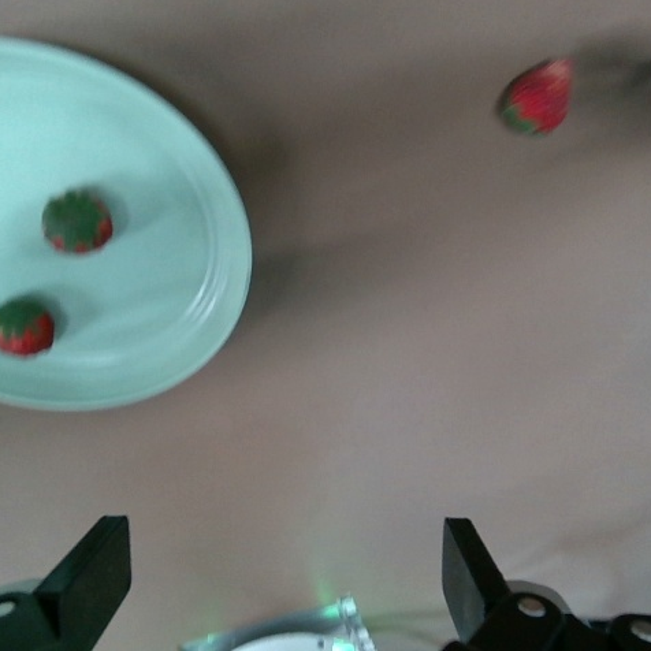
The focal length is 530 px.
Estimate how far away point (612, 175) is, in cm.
32.3
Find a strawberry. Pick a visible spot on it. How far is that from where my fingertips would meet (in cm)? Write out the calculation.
Where the fingertips would meet: at (288, 529), depth ≈ 16.4 cm
Strawberry: at (23, 326), depth ≈ 28.4 cm
Ahead = object depth − fingertip depth = 28.4 − 16.4 = 12.0 cm
Right of the fingertips ≈ -15.0 cm
Down from the fingertips ≈ -6.4 cm
Distance = √(ahead² + right² + down²) = √(12.0² + (-15.0)² + (-6.4)²) = 20.2 cm
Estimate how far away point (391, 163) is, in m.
0.29
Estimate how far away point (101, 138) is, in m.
0.25
